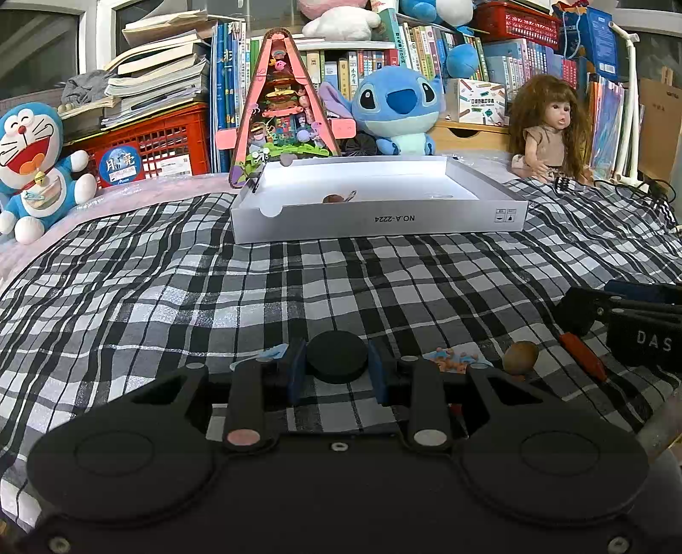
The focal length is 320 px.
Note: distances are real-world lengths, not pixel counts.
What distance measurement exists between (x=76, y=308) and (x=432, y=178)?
48.4 centimetres

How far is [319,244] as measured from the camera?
28.1 cm

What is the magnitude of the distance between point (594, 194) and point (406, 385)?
1.869 feet

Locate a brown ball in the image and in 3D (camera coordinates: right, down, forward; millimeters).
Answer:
(520,357), at (99, 48, 148)

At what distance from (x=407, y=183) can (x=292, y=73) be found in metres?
0.239

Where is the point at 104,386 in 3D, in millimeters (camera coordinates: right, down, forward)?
(-136, 68, 138)

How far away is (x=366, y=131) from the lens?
0.501m

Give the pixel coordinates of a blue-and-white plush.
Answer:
[30, 158]

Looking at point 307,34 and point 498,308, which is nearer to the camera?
point 498,308

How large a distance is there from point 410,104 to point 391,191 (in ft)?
0.510

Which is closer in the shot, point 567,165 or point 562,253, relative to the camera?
point 562,253

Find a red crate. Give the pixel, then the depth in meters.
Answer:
[149,141], 0.483 meters

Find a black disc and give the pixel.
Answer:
(337, 357)

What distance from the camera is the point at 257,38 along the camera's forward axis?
0.605 meters

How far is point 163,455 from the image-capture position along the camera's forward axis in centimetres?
4.8

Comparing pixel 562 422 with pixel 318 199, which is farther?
pixel 318 199

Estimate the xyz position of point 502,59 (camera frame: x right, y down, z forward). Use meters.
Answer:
(0.356, -0.457, 0.515)

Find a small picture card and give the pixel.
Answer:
[456, 356]

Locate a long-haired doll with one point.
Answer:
(550,128)

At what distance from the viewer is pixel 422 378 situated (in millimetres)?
87

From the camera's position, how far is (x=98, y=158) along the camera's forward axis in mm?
472

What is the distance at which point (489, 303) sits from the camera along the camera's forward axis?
204mm

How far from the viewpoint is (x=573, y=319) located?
6.59 inches
